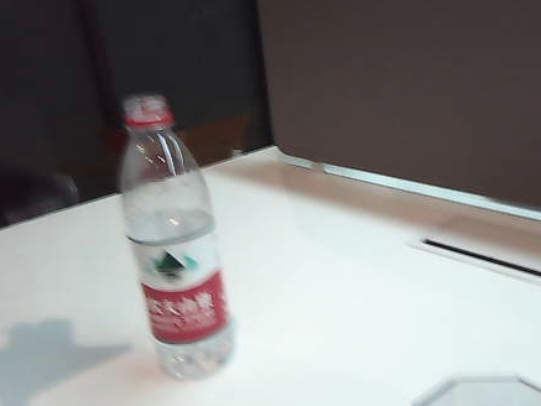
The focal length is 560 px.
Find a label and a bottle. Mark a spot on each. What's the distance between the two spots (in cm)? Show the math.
Label: at (180, 272), depth ≈ 42.7 cm
Bottle: at (168, 220), depth ≈ 41.2 cm
Gap in the image plane ≈ 3.9 cm
Depth gap = 42.7 - 41.2 = 1.5 cm
Total distance = √(gap in the image plane² + depth gap²) = √(3.9² + 1.5²) = 4.2 cm
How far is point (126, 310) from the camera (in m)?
0.58
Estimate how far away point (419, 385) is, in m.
0.45
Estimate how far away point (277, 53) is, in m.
0.91
